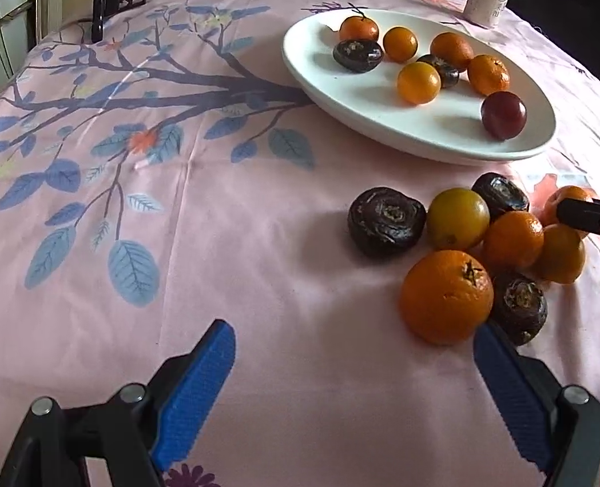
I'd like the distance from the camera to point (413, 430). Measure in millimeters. 132 millimeters
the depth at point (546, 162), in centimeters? 24.3 centimeters
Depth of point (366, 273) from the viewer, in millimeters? 179 millimeters
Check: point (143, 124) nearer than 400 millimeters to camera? Yes
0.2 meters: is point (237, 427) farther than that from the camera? No
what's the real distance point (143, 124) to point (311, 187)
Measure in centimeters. 14.4 centimeters
